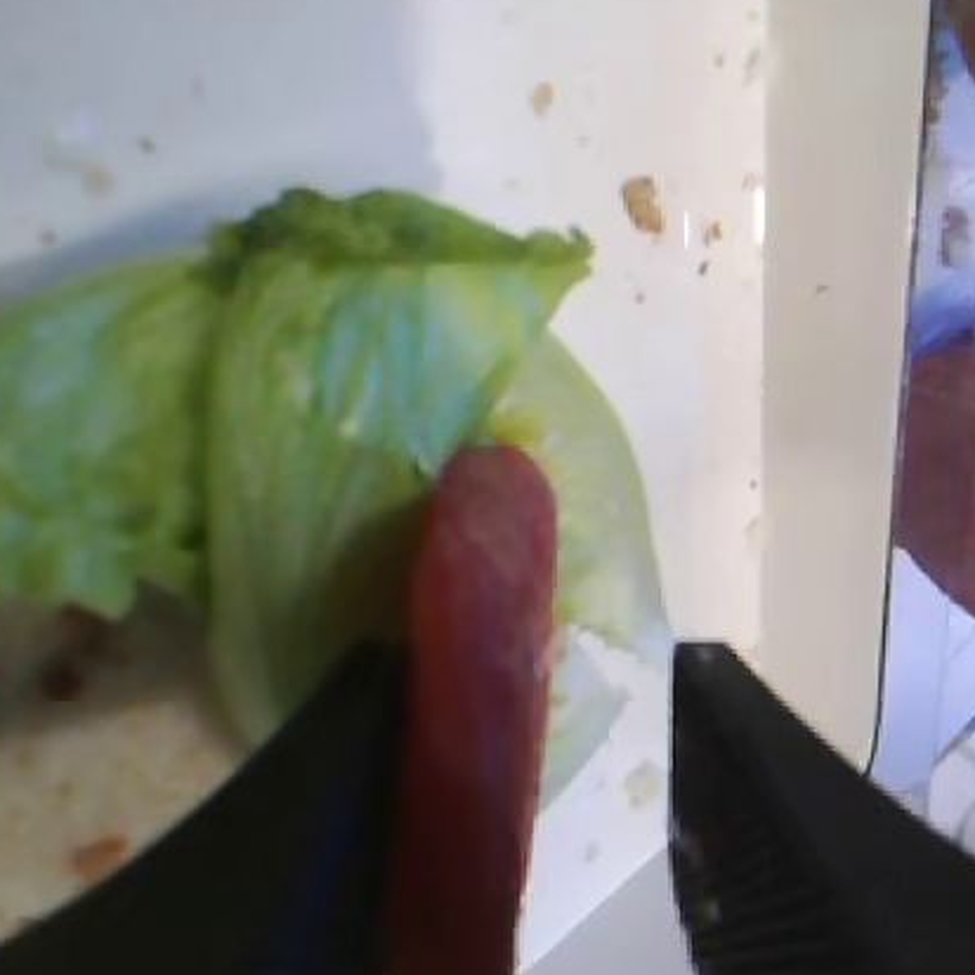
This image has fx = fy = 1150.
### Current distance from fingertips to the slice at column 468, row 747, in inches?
Roughly 0.8 in.

